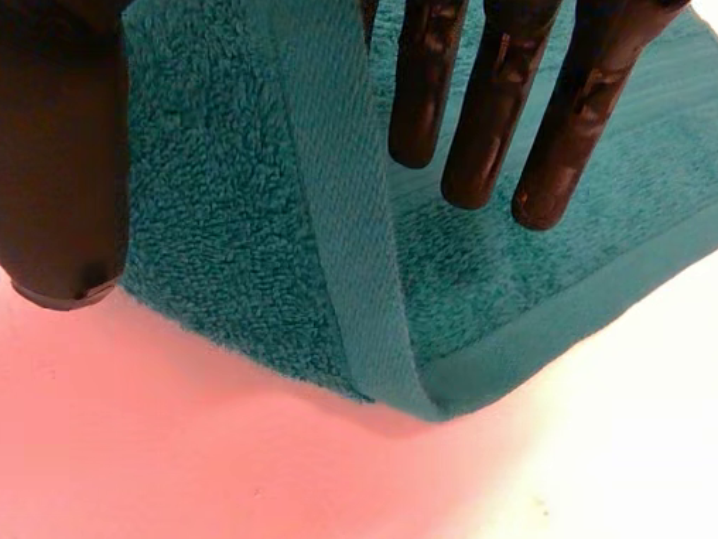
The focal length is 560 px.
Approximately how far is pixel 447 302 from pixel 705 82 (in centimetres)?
21.6

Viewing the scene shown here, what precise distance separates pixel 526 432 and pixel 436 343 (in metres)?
0.047

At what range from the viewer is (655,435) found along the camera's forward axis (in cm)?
20.8

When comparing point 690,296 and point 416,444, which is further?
point 690,296

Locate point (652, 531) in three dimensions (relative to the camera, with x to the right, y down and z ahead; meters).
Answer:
(0.103, 0.092, 0.196)

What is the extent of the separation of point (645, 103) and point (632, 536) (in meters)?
0.190

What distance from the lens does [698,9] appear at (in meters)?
0.320

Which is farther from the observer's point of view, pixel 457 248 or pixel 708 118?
pixel 708 118

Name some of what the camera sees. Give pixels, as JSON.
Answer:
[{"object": "towel", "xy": [243, 201]}]

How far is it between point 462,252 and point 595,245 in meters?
0.058

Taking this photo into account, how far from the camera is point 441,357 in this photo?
0.567 ft

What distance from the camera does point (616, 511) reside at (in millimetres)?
192

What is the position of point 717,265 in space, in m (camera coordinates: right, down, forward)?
(0.159, -0.002, 0.253)

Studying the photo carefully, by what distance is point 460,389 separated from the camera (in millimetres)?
173

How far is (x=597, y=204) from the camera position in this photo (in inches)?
8.77

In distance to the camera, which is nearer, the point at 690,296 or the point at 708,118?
the point at 690,296

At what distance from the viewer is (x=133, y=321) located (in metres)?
0.154

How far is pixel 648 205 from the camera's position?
240 mm
